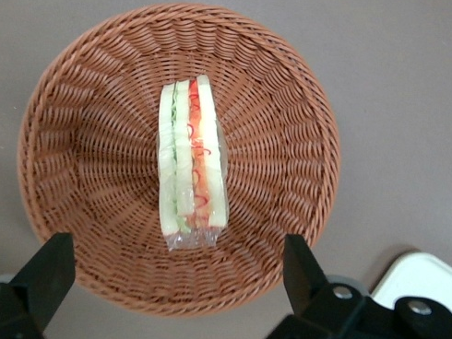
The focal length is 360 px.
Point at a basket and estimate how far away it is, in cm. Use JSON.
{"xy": [49, 149], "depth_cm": 33.4}
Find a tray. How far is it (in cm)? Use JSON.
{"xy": [446, 287], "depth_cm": 41.3}
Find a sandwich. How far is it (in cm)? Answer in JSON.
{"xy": [192, 167], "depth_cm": 27.6}
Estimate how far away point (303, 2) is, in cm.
36.8
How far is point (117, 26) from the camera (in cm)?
30.6
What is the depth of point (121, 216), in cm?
36.8
